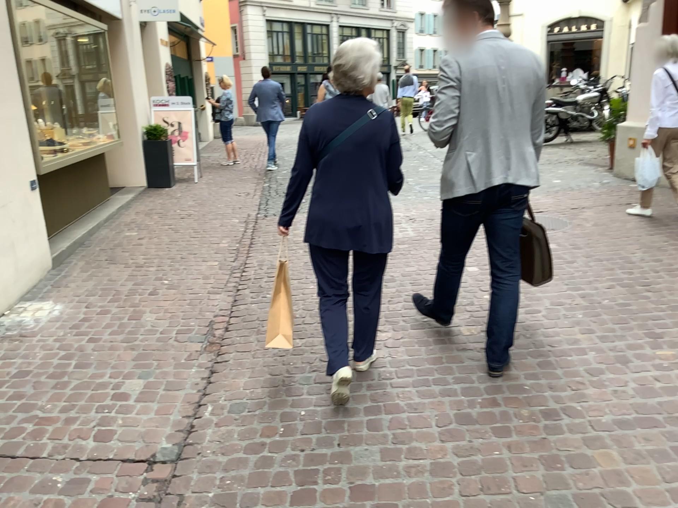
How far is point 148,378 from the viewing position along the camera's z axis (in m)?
2.98

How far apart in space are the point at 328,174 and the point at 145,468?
143 centimetres

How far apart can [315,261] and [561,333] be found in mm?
1482

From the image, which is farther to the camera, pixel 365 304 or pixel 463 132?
pixel 365 304

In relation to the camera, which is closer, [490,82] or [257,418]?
[490,82]

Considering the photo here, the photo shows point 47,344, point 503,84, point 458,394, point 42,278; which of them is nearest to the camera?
point 503,84

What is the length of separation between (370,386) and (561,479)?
985mm

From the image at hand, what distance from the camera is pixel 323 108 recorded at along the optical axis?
2.45 metres

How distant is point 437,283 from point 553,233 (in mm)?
2315

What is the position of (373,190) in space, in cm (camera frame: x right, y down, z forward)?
(17, -27, 242)

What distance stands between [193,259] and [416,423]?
9.97 ft

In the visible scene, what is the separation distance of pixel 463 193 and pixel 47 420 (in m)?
2.18

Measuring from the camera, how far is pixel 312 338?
341 cm

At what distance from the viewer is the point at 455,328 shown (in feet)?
10.6

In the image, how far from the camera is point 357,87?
7.66 ft

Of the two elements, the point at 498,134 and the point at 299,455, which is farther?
the point at 498,134

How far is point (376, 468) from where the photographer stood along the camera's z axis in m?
2.16

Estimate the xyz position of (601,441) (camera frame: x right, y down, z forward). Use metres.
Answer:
(1.04, 0.73, 2.19)

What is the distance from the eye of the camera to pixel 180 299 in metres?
4.06

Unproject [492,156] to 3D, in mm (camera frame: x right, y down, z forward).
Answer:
(708, -437, 2500)

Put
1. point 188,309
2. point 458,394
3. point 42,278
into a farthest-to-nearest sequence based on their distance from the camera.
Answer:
point 42,278 → point 188,309 → point 458,394

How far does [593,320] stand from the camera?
3.21 metres

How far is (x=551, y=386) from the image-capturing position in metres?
2.59
